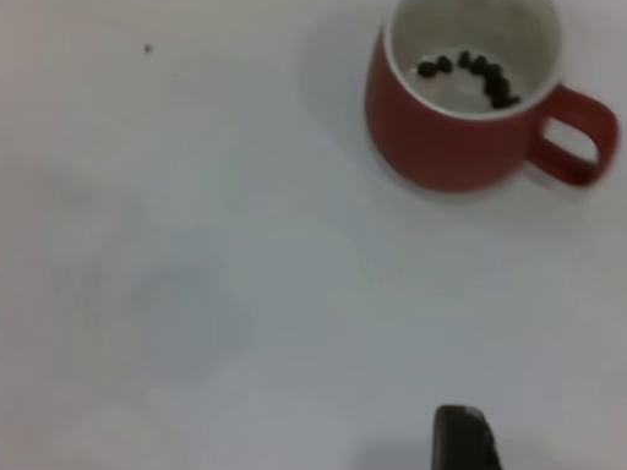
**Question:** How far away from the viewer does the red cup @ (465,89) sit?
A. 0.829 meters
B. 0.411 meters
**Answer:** B

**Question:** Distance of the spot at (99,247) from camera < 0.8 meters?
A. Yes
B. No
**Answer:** A

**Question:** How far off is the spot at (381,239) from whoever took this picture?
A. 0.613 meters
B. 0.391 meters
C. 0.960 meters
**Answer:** B

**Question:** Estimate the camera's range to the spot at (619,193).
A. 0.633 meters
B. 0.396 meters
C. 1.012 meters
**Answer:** B

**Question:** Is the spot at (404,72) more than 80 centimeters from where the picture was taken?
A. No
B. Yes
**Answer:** A

